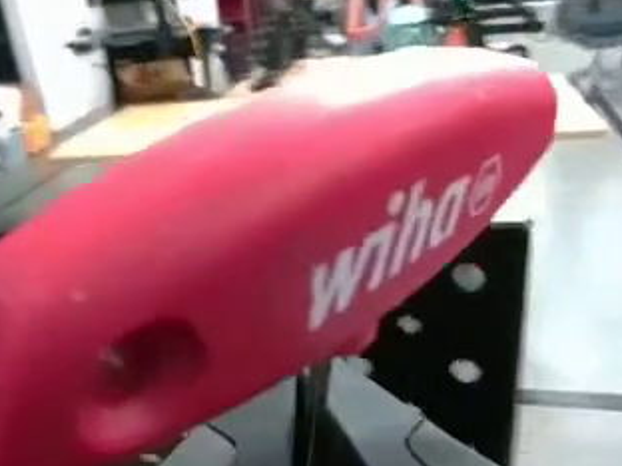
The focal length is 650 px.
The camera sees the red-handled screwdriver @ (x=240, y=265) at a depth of 58 millimetres.
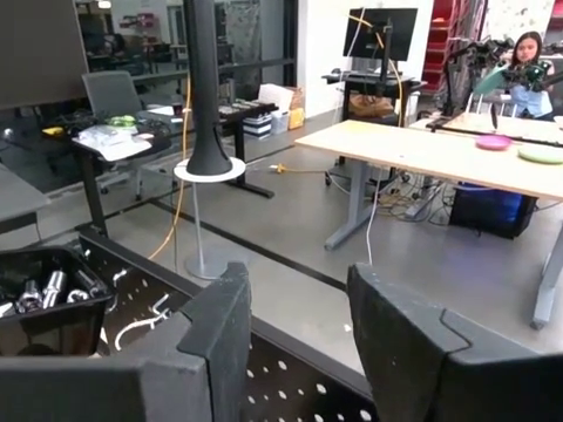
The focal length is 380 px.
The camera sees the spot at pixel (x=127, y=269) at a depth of 290 millimetres.
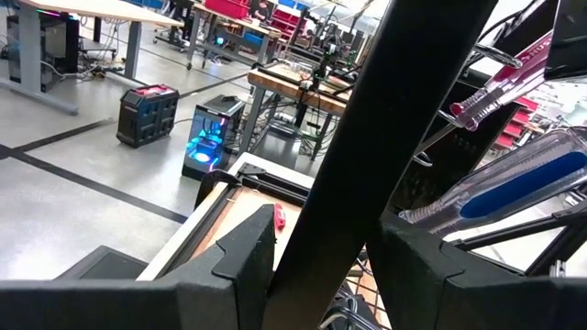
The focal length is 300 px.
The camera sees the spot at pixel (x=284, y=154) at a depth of 2589 millimetres.
